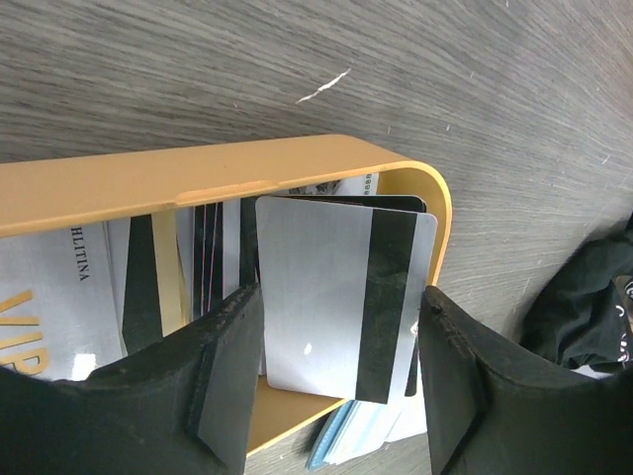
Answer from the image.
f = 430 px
The spot at [446, 357] to the orange tray located at [171, 182], how far? Round it.

8 cm.

I'm wondering how far the spot at [60, 192] is from the spot at [201, 242]. Round it.

4 cm.

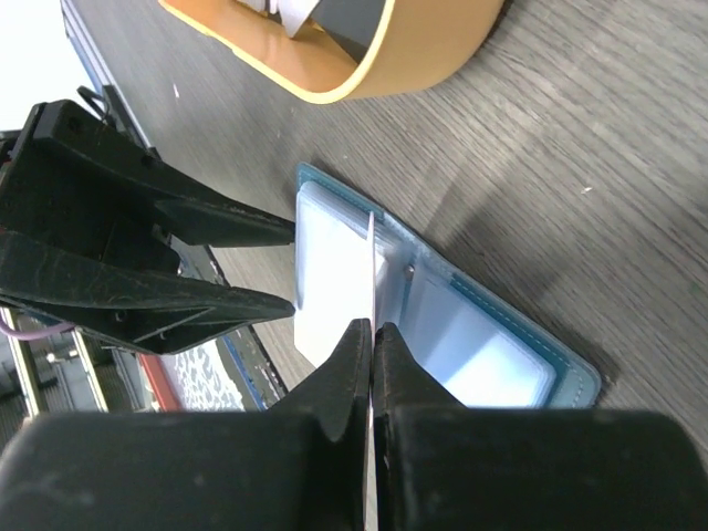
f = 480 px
The white card located at [372, 267] to the open card holder located at [495, 358], how far? Round it.

6 cm.

I'm wondering how far the spot at [341, 199] is from the spot at [224, 216]. Round it.

7 cm.

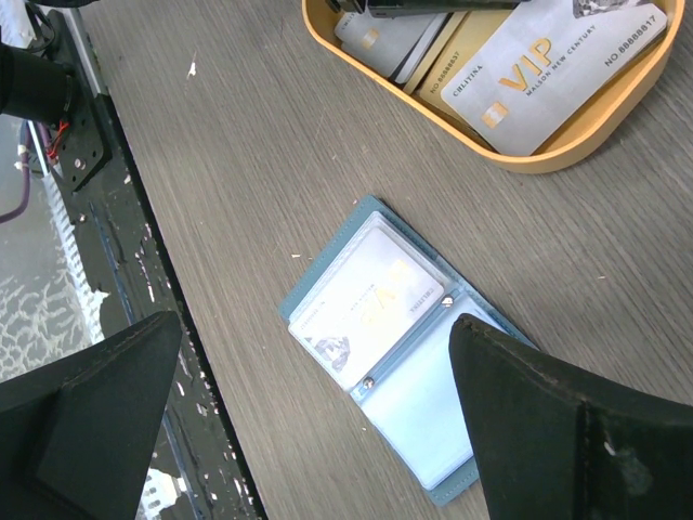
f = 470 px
The oval yellow-orange tray located at [560, 157] to the spot at [588, 170], how far? Round it.

3 cm.

I'm wondering how far the spot at [143, 42] is from the spot at [207, 117]. Round it.

12 cm.

